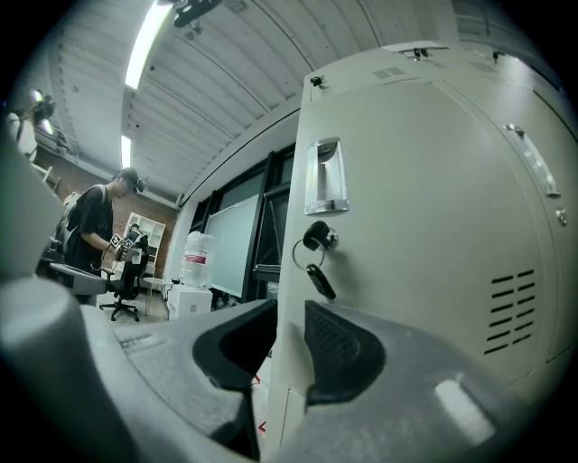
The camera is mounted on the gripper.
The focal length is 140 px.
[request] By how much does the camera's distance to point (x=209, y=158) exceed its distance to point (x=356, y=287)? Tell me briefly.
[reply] Estimated 2.12 m.
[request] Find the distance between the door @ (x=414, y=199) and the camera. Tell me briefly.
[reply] Depth: 0.11 m.
